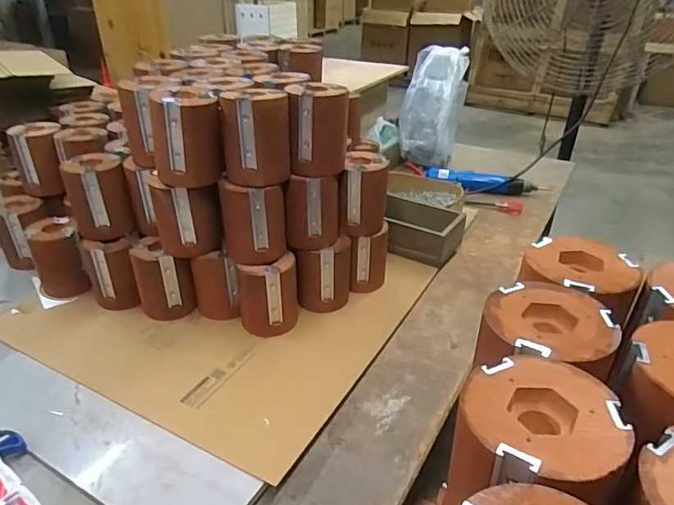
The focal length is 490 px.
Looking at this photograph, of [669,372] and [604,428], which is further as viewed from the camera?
[669,372]

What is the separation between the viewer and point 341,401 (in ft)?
1.843

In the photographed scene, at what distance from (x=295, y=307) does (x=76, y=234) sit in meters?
0.340

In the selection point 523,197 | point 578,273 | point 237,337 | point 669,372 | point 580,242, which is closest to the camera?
point 669,372

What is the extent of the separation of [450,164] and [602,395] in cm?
101.1

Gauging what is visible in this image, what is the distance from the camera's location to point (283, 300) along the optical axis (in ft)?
2.130

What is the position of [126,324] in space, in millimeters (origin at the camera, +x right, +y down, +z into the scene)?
(-298, 102, 680)

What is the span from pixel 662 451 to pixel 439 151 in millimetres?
979

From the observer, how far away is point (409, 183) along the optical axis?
1.043 metres

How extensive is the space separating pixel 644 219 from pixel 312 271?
2.203m

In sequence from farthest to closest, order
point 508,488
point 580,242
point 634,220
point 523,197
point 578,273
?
point 634,220, point 523,197, point 580,242, point 578,273, point 508,488

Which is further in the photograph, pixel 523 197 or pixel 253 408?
pixel 523 197

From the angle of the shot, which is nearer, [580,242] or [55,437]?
[580,242]

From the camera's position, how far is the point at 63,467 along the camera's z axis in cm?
47.7

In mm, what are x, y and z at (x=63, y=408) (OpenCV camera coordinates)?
(-312, 178, 543)

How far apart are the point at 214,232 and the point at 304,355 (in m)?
0.207

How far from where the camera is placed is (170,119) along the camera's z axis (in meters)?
0.549

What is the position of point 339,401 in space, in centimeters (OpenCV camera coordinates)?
(0.3, 17.3, 55.5)

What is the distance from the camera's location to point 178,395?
21.98 inches

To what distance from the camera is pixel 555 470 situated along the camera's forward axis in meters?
0.209

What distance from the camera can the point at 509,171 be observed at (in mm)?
1171

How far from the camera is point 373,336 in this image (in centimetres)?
66.1

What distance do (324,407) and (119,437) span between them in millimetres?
223
